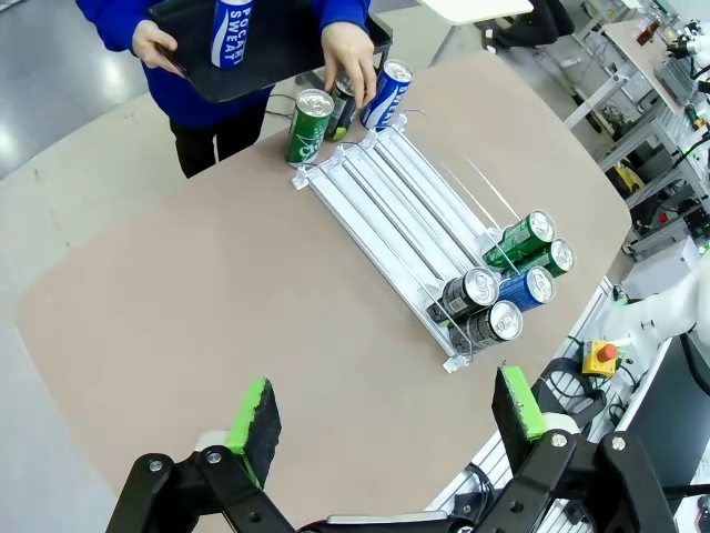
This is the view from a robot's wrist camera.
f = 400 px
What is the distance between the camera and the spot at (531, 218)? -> I'd say 21.3 inches.
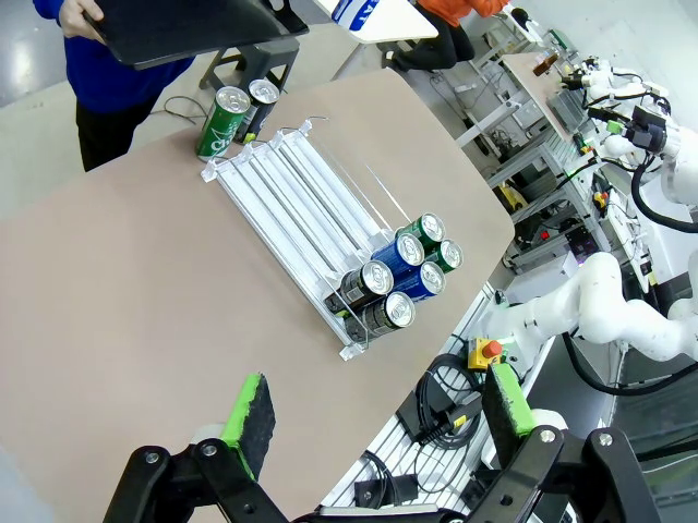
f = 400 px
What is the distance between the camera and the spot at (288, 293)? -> I'd say 23.9 inches.
